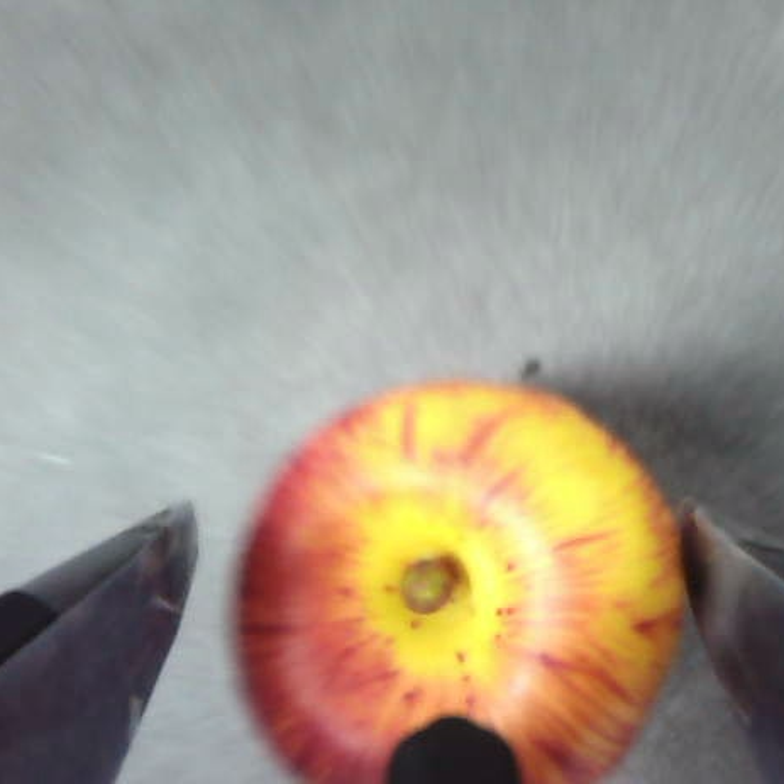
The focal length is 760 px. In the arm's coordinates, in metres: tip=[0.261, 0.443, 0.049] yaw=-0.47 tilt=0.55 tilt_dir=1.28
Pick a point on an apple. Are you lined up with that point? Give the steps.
Apple: pixel (463, 554)
Going straight down, the gripper lands at: (439, 522)
Gap right in the image ≈ 0.006 m
Gap up in the image ≈ -0.004 m
Image right, in the arm's axes = (cos(yaw), sin(yaw)) = (cos(-0.47), sin(-0.47)) = (0.892, -0.453)
Image up, in the arm's axes = (-sin(yaw), cos(yaw)) = (0.453, 0.892)
Move = gap right × image right + gap up × image up = 0.006 × (0.892, -0.453) + (-0.004) × (0.453, 0.892) = (0.004, -0.006) m
Target = tip + move = (0.261, 0.443) + (0.004, -0.006) = (0.265, 0.437) m
Distance to move = √(0.004² + (-0.006)²) = 0.007 m
Lined up (within 0.02 m)? 0.007 < 0.02, so yes
